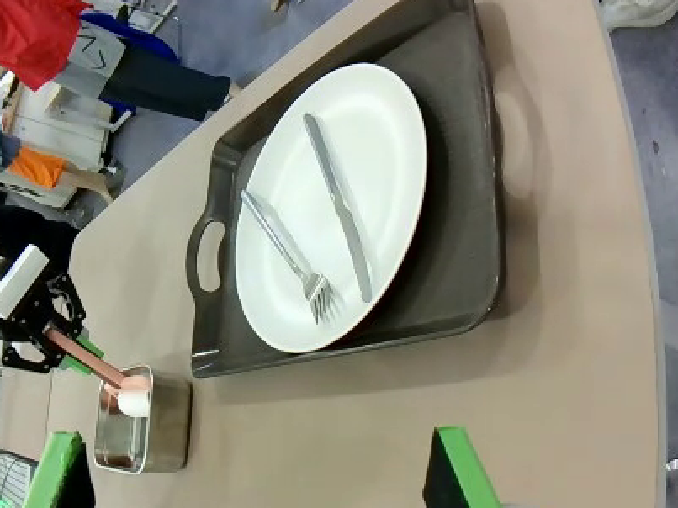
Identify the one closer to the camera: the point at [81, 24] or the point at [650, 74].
The point at [650, 74].
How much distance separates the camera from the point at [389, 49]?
20.8 inches.
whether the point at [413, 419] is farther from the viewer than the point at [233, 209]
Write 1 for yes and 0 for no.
0
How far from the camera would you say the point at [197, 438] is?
25.0 inches.
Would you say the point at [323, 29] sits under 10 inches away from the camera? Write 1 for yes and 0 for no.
0
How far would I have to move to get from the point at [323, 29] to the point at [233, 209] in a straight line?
8.8 inches.
